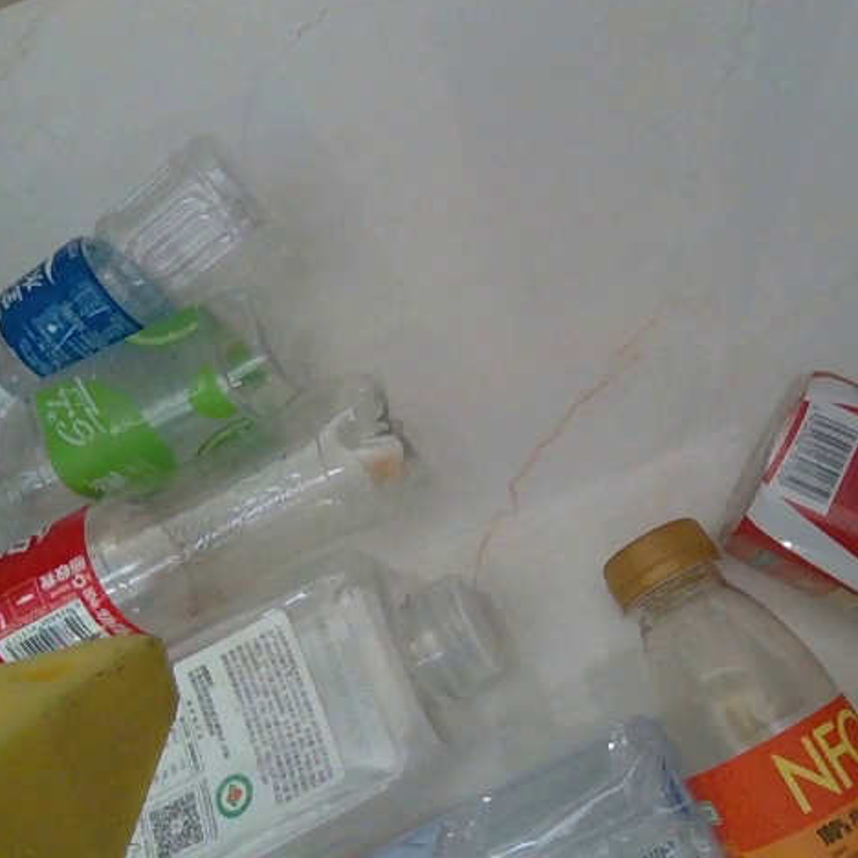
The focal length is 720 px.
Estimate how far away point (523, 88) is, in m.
0.373
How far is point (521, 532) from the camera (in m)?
0.297
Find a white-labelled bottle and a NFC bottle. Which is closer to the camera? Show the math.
White-labelled bottle: at (274, 703), depth ≈ 23.9 cm
NFC bottle: at (767, 748), depth ≈ 20.9 cm
Compare the depths: 20.9 < 23.9
Closer to the camera: NFC bottle
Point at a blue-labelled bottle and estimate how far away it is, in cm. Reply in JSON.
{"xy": [66, 307], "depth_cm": 29.4}
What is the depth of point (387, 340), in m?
0.335
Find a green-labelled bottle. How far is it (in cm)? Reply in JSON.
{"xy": [109, 437], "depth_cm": 27.4}
